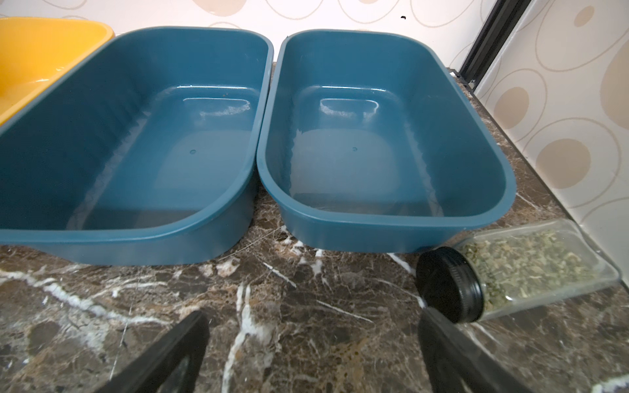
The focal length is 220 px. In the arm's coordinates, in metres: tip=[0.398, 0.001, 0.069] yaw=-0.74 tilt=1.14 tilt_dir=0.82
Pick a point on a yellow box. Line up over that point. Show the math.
Yellow box: pixel (55, 52)
Where the gripper would land: (310, 342)
Gap right in the picture: about -0.298 m
Gap up in the picture: about 0.254 m
Picture right, in the arm's axes = (cos(yaw), sin(yaw)) = (cos(-0.74), sin(-0.74)) = (0.738, -0.674)
Picture up, in the arm's axes = (-sin(yaw), cos(yaw)) = (0.674, 0.738)
Move = gap right * picture right + gap up * picture up = -0.298 * (0.738, -0.674) + 0.254 * (0.674, 0.738) = (-0.049, 0.388) m
Goal = tip + move = (0.398, 0.001) + (-0.049, 0.388) = (0.349, 0.389) m
Distance to move = sqrt((-0.049)^2 + 0.388^2) = 0.391 m
Lined up before moving (within 0.02 m)? 0.391 >= 0.02, so no
